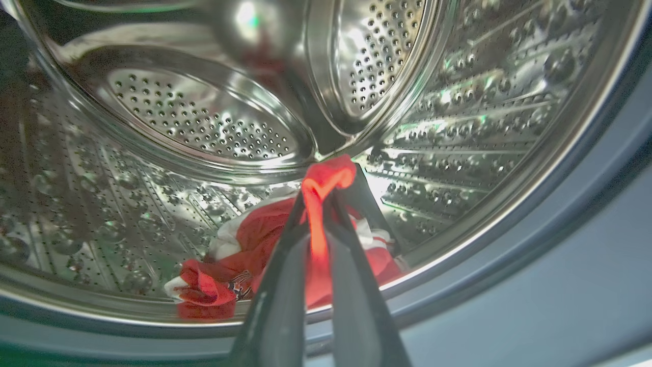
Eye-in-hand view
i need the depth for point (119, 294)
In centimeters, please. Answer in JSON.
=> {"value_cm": 16.7}
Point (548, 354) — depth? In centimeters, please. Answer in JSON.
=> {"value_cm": 13.0}
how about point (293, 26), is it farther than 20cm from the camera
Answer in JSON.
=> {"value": true}
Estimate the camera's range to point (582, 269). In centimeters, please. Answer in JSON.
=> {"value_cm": 12.6}
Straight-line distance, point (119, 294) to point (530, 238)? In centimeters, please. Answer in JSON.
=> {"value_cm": 27.3}
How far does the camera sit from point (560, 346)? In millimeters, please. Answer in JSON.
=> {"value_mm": 127}
